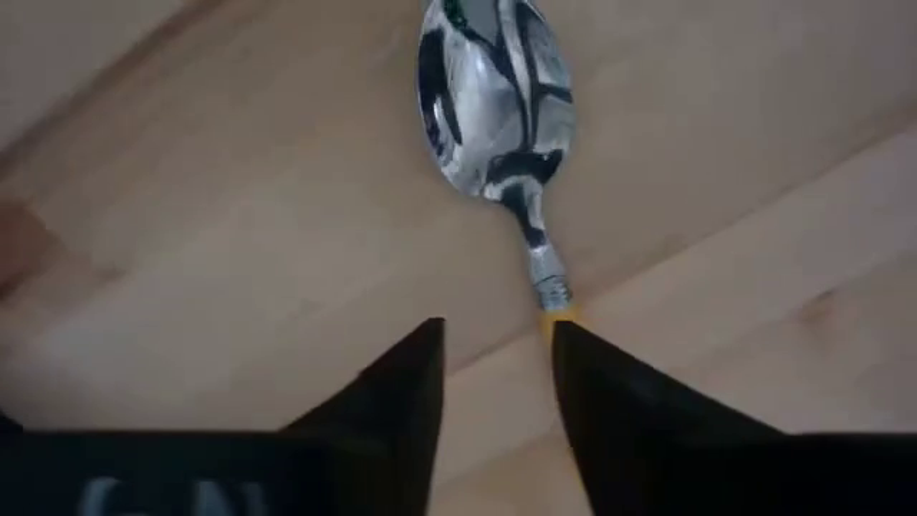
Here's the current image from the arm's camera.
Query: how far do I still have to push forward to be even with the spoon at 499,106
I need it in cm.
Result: 4.3
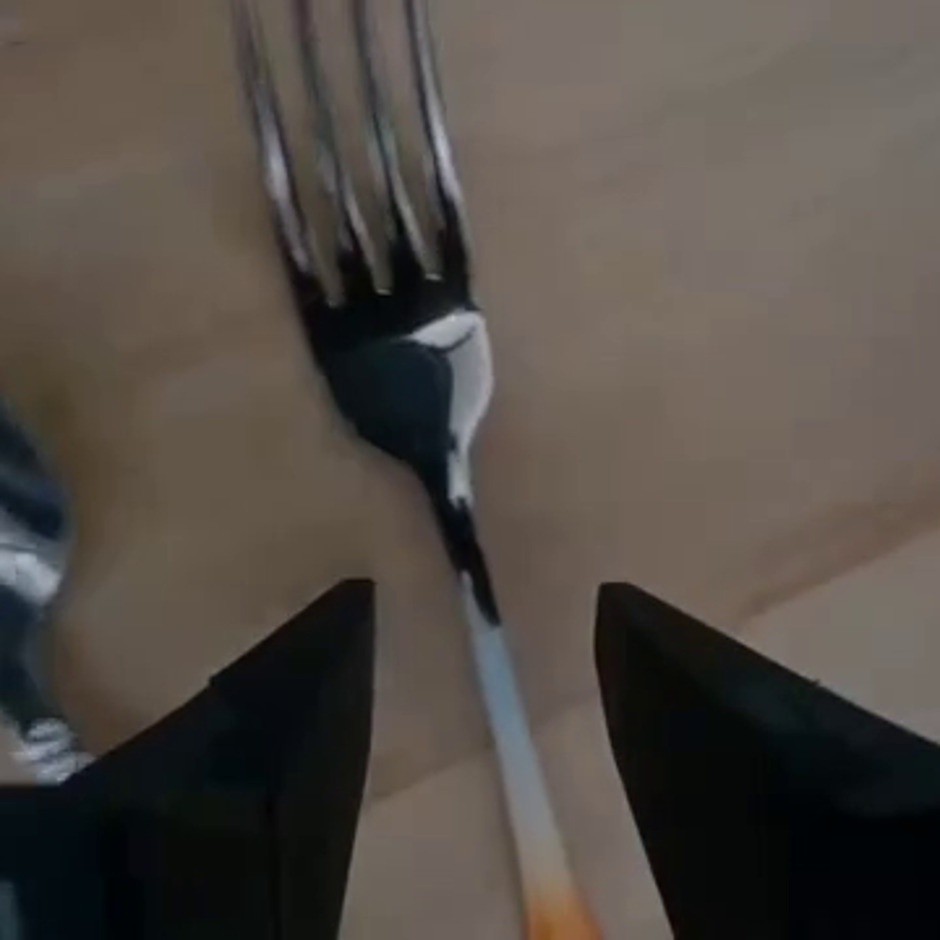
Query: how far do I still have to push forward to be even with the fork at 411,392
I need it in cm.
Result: 0.8
